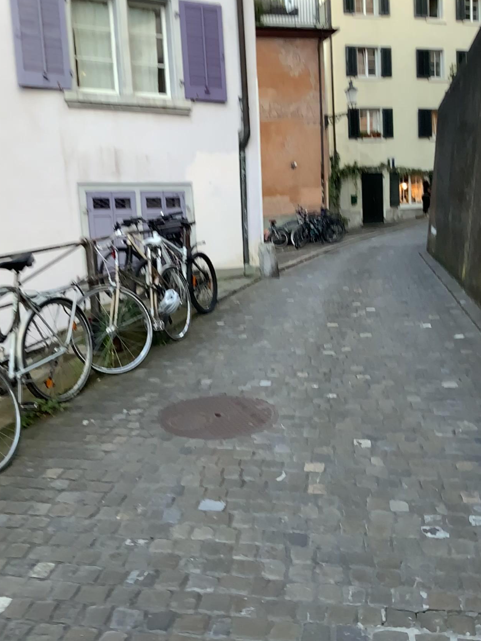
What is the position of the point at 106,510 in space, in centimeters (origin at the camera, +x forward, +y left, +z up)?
(262, 57, -81)

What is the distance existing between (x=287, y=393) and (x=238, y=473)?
3.78 ft

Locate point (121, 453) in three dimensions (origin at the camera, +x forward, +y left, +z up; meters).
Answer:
(3.20, 0.62, -0.70)

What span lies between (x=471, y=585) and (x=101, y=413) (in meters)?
2.37

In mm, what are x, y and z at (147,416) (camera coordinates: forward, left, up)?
(3721, 569, -582)

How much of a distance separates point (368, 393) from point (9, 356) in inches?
87.0

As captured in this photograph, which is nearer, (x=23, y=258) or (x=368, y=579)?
(x=368, y=579)

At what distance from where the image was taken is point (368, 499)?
104 inches

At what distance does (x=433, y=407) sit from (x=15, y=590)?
8.19ft

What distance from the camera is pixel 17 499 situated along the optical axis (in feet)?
8.99

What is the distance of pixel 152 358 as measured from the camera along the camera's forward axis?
4.89m

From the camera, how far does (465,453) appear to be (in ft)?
9.99

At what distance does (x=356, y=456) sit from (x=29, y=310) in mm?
2120

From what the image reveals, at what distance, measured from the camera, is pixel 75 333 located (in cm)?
419

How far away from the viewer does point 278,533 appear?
94.9 inches

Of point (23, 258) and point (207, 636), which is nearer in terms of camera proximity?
point (207, 636)

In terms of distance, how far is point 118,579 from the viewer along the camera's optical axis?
7.10 feet

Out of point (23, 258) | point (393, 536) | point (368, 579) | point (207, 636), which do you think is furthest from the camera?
point (23, 258)

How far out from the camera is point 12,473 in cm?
298

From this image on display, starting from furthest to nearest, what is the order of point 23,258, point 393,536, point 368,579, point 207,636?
point 23,258 → point 393,536 → point 368,579 → point 207,636

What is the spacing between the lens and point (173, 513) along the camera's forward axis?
2.58 m

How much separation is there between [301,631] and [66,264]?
298cm

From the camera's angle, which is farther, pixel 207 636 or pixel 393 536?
pixel 393 536
